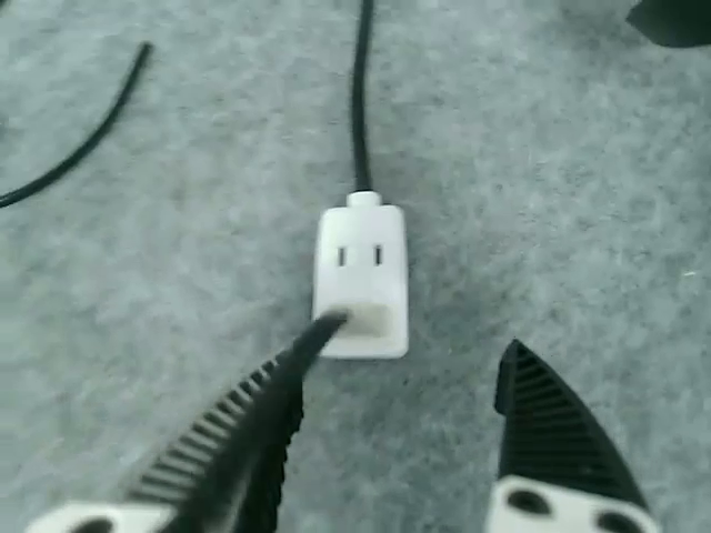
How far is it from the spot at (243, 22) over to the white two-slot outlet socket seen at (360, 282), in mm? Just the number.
135
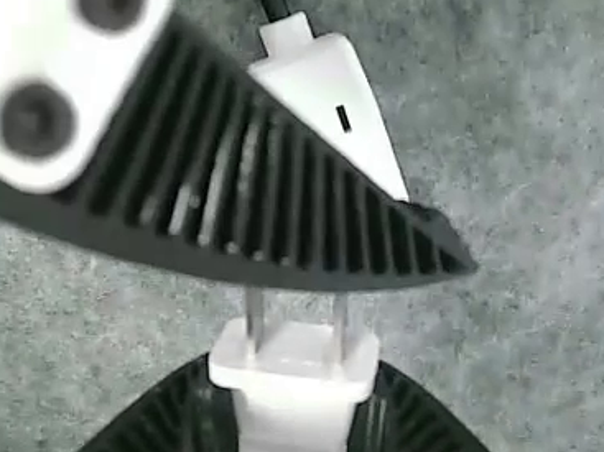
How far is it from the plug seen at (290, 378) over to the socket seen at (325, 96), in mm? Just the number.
84
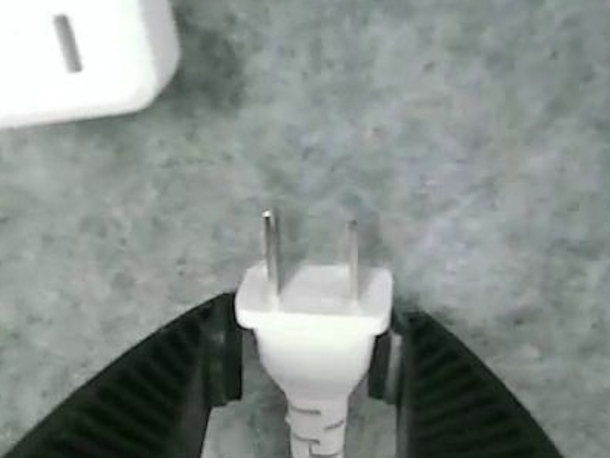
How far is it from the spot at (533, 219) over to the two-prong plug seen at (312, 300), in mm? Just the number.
39
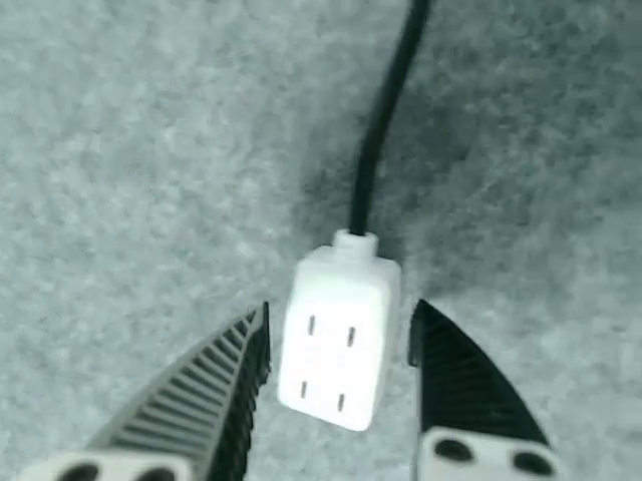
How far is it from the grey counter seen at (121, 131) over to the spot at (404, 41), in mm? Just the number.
104
